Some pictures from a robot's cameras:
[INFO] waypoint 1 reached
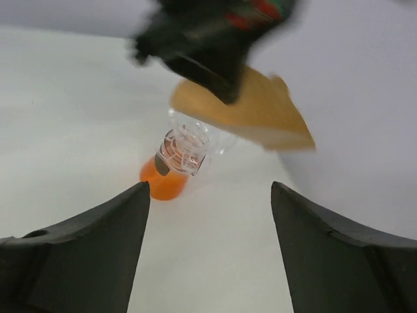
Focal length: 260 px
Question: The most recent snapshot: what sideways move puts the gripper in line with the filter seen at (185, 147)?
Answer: Looks like 4 cm left.

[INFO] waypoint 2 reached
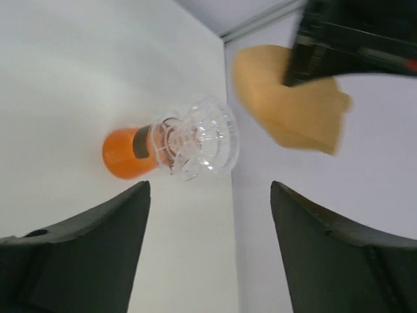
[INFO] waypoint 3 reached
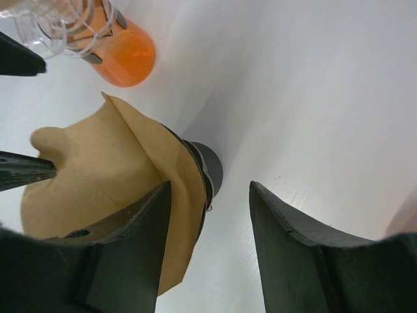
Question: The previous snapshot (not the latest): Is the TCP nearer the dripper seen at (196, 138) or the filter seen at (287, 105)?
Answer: It would be the filter.

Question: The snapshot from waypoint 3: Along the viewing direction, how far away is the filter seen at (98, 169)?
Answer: Depth: 14 cm.

